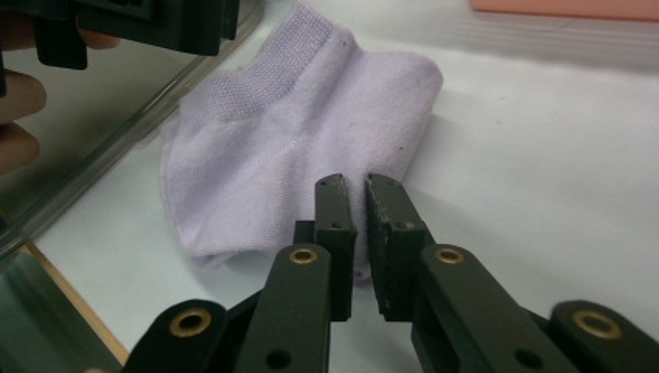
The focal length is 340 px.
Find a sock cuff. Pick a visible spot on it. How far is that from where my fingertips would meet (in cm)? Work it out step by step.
Where the fingertips would meet: at (355, 206), depth: about 11.2 cm
Sock cuff: at (241, 90), depth: about 11.7 cm
Forward = object depth - fingertip depth = 11.7 - 11.2 = 0.5 cm
Right of the fingertips: about -3.9 cm
Down from the fingertips: about -4.0 cm
Total distance = sqrt(forward^2 + right^2 + down^2) = sqrt(0.5^2 + (-3.9)^2 + (-4.0)^2) = 5.6 cm
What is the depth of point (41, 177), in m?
0.189
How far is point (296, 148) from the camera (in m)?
0.110
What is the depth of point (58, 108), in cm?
23.2
